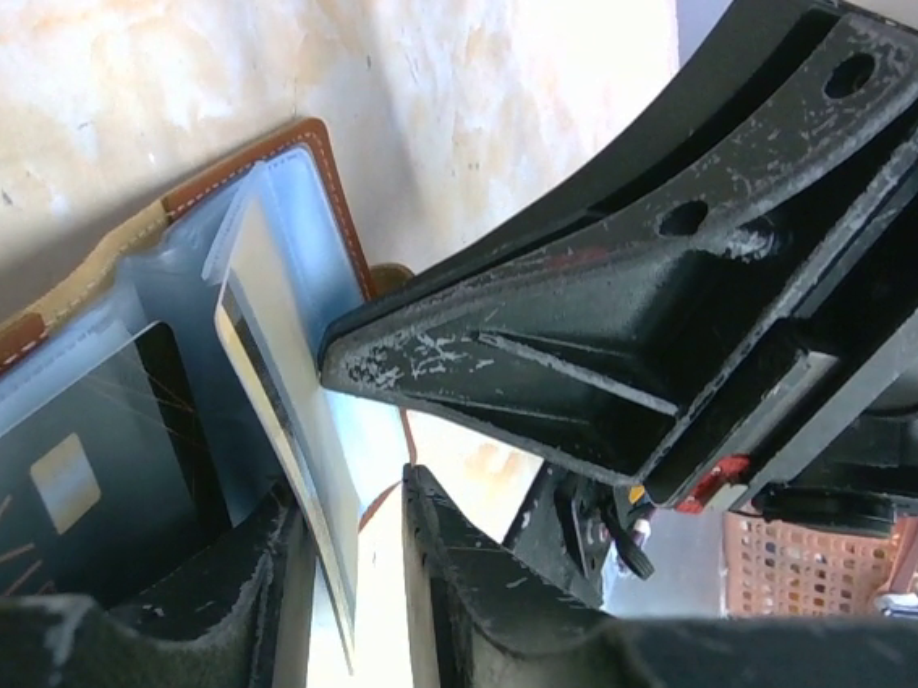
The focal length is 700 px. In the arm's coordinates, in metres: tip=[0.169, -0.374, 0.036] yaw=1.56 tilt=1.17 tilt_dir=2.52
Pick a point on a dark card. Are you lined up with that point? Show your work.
Dark card: pixel (81, 505)
Going straight down, the gripper lands at: (269, 469)
Gap right in the image ≈ -0.057 m
Gap up in the image ≈ 0.001 m
Image right, in the arm's axes = (cos(yaw), sin(yaw)) = (cos(1.56), sin(1.56)) = (0.011, 1.000)
Image up, in the arm's axes = (-sin(yaw), cos(yaw)) = (-1.000, 0.011)
Move = gap right × image right + gap up × image up = -0.057 × (0.011, 1.000) + 0.001 × (-1.000, 0.011) = (-0.002, -0.057) m
Goal = tip + move = (0.169, -0.374) + (-0.002, -0.057) = (0.167, -0.431) m
Length of the move = √((-0.002)² + (-0.057)²) = 0.057 m
Lined up (within 0.02 m)? 0.057 ≥ 0.02, so no
